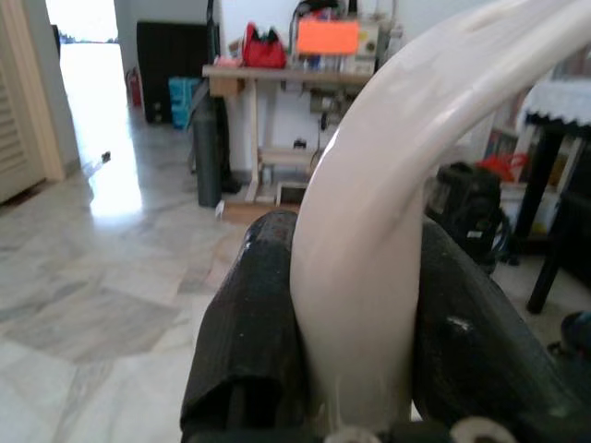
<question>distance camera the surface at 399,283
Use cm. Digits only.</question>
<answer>5.7</answer>
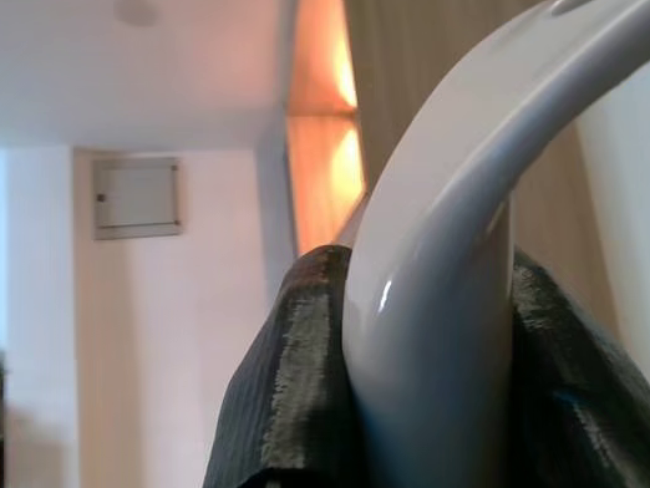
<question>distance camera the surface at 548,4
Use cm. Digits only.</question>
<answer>9.4</answer>
